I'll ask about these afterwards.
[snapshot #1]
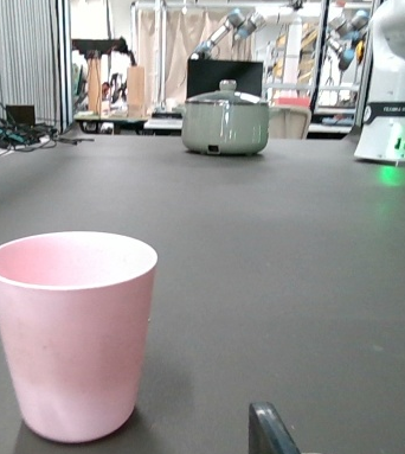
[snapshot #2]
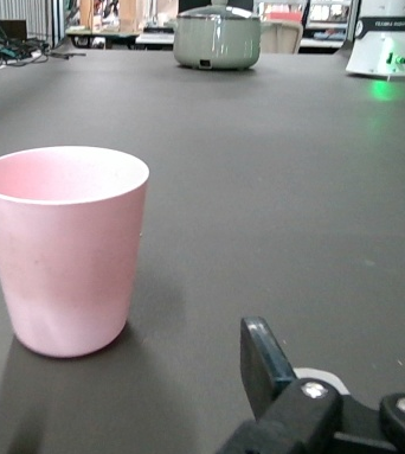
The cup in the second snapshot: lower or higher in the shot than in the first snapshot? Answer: higher
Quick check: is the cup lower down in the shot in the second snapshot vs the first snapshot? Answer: no
